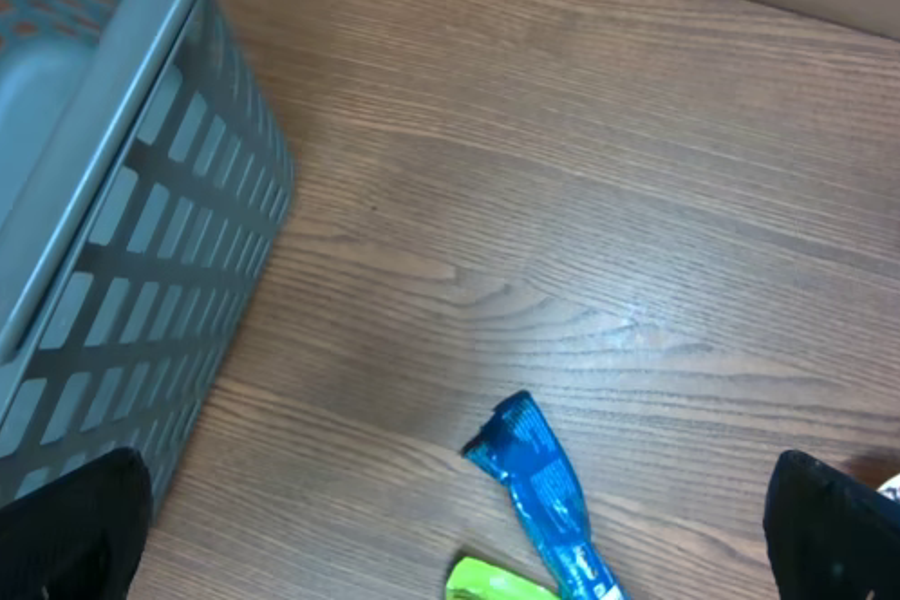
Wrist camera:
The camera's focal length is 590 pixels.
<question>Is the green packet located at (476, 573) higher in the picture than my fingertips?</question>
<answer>no</answer>
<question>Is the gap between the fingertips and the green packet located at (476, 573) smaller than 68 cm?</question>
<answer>yes</answer>
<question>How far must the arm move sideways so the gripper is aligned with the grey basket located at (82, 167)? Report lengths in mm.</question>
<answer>94 mm left</answer>
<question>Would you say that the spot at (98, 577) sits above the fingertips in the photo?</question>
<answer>no</answer>
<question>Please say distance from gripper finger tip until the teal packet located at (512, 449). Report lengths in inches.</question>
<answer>12 in</answer>
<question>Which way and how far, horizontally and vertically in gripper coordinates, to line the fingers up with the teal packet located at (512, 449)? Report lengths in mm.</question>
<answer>41 mm right, 196 mm down</answer>
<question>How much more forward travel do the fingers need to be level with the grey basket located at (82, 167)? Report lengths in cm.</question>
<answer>8 cm</answer>
